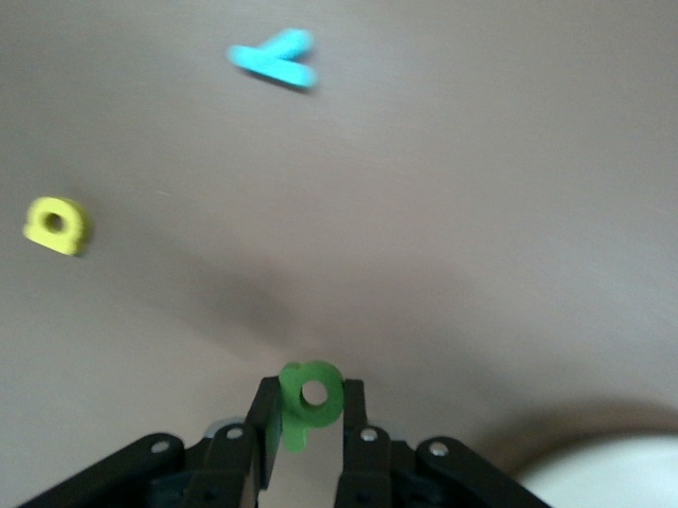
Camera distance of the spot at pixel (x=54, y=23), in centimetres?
18.7 cm.
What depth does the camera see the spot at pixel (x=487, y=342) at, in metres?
I'd estimate 0.205 m.
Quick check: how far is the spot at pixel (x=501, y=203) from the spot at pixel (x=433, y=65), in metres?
approx 0.071 m
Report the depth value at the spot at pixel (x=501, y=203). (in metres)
The depth is 0.193 m.
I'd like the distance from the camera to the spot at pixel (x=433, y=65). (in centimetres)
The camera is 18.4 cm from the spot at pixel (x=433, y=65).
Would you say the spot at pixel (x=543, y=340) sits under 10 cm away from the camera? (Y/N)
N
